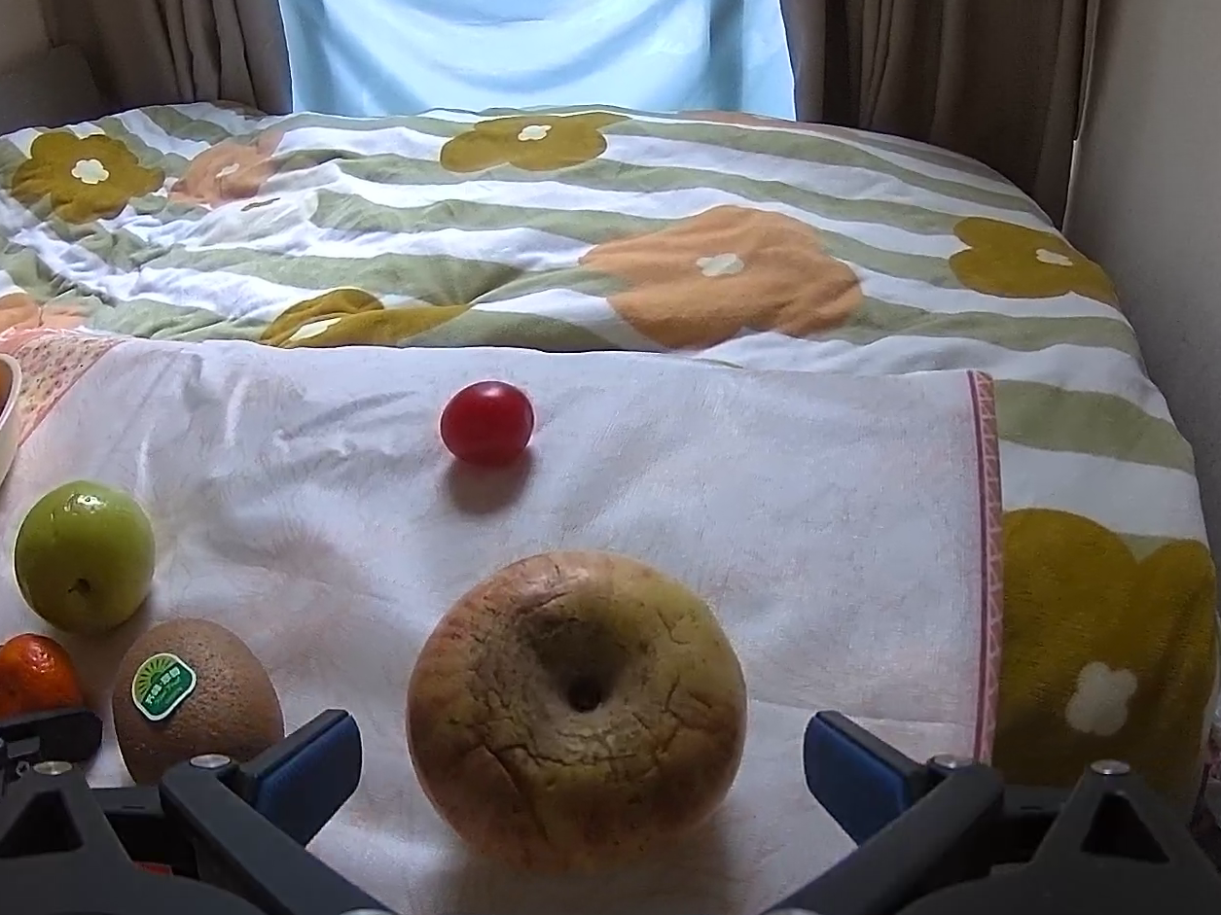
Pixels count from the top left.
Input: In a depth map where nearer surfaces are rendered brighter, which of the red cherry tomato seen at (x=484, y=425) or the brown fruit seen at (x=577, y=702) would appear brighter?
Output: the brown fruit
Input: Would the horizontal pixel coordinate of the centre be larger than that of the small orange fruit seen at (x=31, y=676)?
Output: yes
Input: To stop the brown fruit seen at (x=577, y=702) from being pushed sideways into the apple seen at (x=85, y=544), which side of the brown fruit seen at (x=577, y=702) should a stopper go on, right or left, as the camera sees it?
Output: left
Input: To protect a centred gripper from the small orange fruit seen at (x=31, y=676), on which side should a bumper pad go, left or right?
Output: left
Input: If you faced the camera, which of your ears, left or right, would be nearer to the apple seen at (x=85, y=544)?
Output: right
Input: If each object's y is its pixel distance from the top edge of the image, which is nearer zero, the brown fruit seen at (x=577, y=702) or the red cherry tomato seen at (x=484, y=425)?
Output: the red cherry tomato
